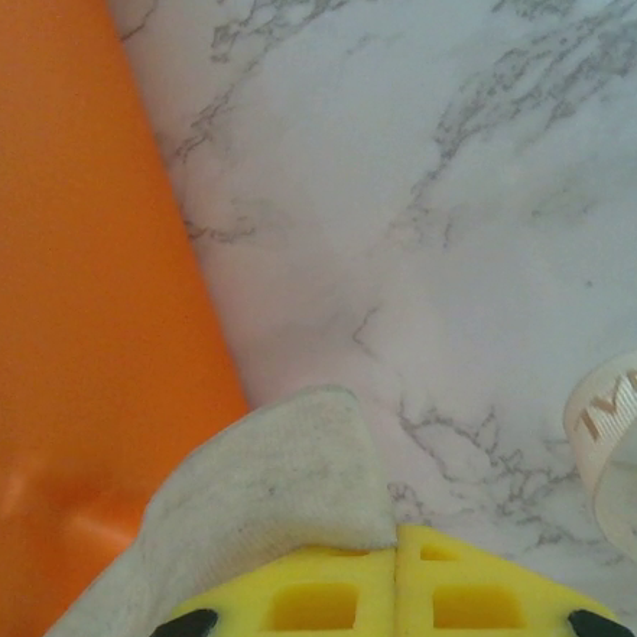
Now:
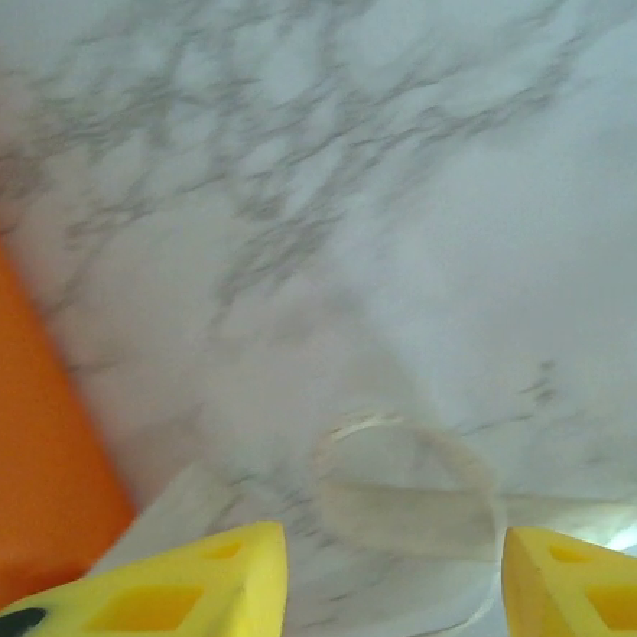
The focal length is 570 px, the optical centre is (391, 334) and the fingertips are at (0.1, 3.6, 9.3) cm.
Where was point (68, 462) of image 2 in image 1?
[187, 358]
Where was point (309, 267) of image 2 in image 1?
[614, 99]
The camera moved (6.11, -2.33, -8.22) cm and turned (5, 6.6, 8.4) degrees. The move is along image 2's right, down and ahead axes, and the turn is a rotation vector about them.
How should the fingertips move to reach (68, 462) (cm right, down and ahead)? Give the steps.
Same point in image 1: (187, 358)
Lens distortion: small
With the camera's turn undone = (187, 358) rotated by (-5, -6.6, -8.4) degrees = (117, 447)
Disparity in x = 117 - 68 = 49 px
Pixels from centre = 117 - 391 = -274 px
Depth = (focal length × move right - pixels from centre × move ahead) / disparity = (570 × 6.11 - (-274) × (-8.22)) / 49 = (3482.7 - 2252.28) / 49 = 1230.42 / 49 = 25.1 cm
Right of the camera ≈ -14.4 cm
Down from the camera ≈ 5.7 cm
From the fingertips = (right, down, depth) - fingertips = (-14.4, 5.7, 25.1) - (0.1, 3.6, 9.3) = (-14.5, 2.1, 15.8) cm
Between the fingers? no
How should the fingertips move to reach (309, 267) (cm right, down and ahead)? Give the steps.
Same point in image 1: (614, 99)
Lens distortion: small
With the camera's turn undone = (614, 99) rotated by (-5, -6.6, -8.4) degrees = (505, 139)
Disparity in x = 505 - 309 = 196 px
Pixels from centre = 505 - 391 = 114 px
Depth = (focal length × move right - pixels from centre × move ahead) / disparity = (570 × 6.11 - 114 × (-8.22)) / 196 = (3482.7 - (-937.08)) / 196 = 4419.78 / 196 = 22.5 cm
Right of the camera = (x - centre x) × depth / focal length = (309 - 391) × 22.5 / 570 = -3.2 cm
Down from the camera = (y - centre y) × depth / focal length = (267 - 334) × 22.5 / 570 = -2.6 cm
From the fingertips = (right, down, depth) - fingertips = (-3.2, -2.6, 22.5) - (0.1, 3.6, 9.3) = (-3.3, -6.2, 13.2) cm
Between the fingers? no
